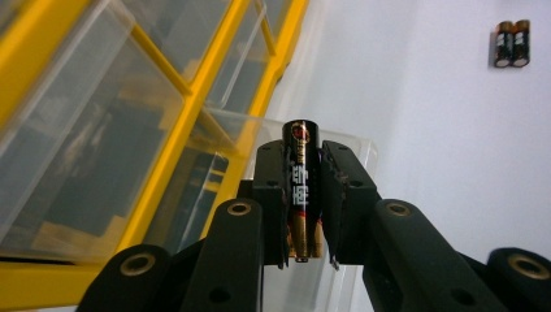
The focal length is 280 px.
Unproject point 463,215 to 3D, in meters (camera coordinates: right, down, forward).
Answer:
(0.159, 0.050, 0.237)

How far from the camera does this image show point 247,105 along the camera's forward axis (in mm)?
289

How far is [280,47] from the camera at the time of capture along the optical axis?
32.2 centimetres

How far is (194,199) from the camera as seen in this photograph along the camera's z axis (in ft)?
0.868

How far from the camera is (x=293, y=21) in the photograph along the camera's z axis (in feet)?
1.096

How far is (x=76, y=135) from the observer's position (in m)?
0.128

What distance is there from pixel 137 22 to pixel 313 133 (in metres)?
0.111

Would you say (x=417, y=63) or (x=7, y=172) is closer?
(x=7, y=172)

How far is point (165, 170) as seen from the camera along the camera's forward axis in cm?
18.1

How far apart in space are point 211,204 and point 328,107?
15.8 cm

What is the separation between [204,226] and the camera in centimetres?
25.8

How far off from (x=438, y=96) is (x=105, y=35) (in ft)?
0.944

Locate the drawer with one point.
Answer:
(354, 147)

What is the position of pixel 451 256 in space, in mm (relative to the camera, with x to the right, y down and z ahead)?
(35, 20, 56)

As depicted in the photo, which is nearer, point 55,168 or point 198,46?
point 55,168

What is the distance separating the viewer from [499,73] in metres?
0.279

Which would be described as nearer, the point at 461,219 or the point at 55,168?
the point at 55,168

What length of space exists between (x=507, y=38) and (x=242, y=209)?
340 mm
